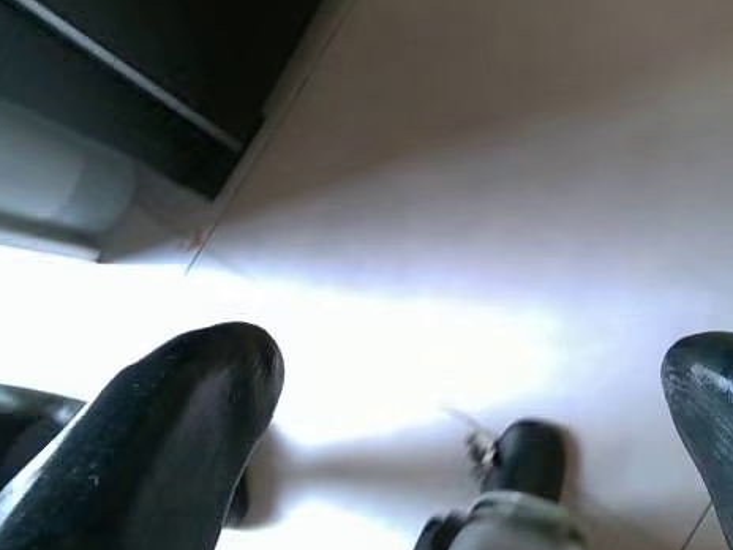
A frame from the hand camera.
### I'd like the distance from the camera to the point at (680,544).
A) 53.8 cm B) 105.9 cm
A

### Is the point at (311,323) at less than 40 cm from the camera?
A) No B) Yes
A

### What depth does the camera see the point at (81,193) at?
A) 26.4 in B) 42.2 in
A

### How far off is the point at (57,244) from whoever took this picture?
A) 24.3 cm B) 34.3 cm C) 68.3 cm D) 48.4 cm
C

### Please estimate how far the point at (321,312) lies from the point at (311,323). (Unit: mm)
15 mm

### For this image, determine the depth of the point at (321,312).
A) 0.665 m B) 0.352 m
A

